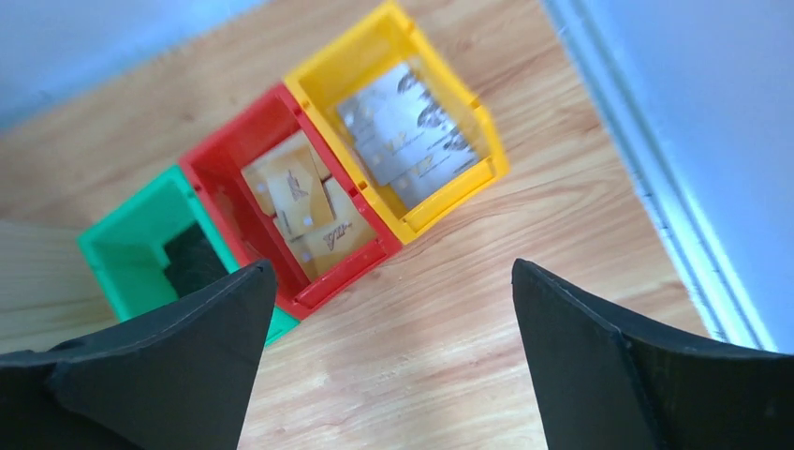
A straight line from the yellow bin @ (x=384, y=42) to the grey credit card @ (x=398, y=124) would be 8 cm long.
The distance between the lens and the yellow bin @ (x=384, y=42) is 38 cm.
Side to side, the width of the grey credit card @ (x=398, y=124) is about 9 cm.
